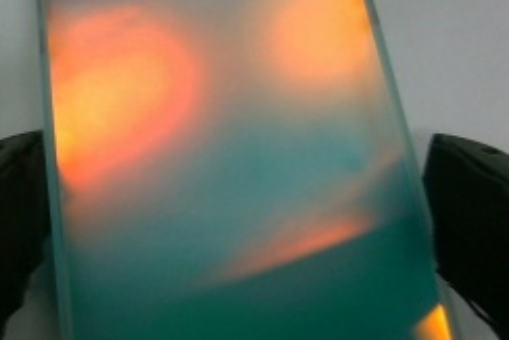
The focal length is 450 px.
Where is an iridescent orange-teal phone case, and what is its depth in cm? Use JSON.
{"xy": [220, 103], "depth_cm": 8.9}
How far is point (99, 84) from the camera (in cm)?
9.0
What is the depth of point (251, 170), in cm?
8.6
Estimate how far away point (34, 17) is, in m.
0.110
